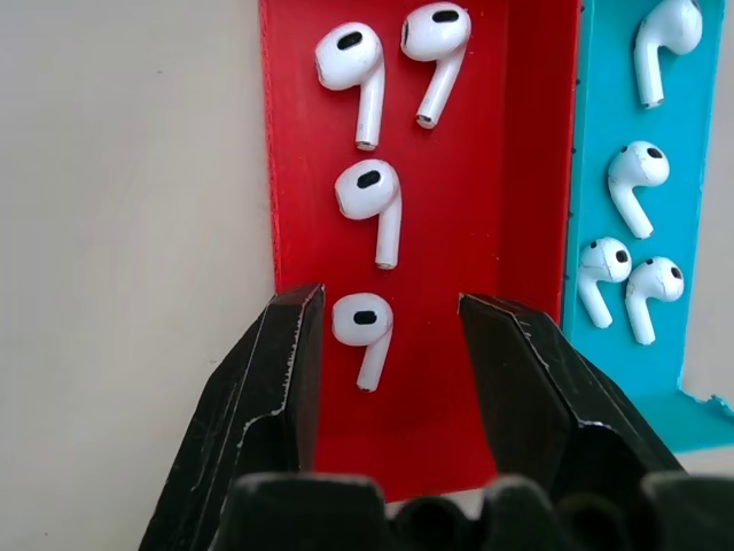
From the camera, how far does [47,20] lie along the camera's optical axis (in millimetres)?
104

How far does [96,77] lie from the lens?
107 mm

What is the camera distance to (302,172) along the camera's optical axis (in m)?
0.119

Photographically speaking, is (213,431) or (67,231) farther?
(67,231)

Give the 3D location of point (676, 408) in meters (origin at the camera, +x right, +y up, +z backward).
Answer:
(0.105, -0.045, -0.151)

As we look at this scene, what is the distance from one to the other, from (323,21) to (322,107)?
0.021 m

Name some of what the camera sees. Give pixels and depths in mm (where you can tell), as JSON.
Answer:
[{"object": "teal tray", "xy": [598, 173], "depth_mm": 136}, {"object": "earbuds", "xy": [364, 328], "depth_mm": 123}, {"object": "red tray", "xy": [460, 380]}]

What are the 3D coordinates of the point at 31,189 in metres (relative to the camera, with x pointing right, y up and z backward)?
(-0.079, 0.020, -0.109)

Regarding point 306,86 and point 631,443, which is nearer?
point 631,443

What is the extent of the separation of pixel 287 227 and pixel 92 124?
5.2 centimetres

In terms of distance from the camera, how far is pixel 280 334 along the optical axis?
0.073 metres

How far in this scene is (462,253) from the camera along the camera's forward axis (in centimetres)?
13.4

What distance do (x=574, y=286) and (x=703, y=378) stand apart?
0.073 meters

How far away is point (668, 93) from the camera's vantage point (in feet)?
0.452

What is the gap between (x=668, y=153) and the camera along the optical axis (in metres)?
0.141

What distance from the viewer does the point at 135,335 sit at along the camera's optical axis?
0.119m

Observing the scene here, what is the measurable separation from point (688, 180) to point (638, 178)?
1.10 inches

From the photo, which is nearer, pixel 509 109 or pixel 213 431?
pixel 213 431
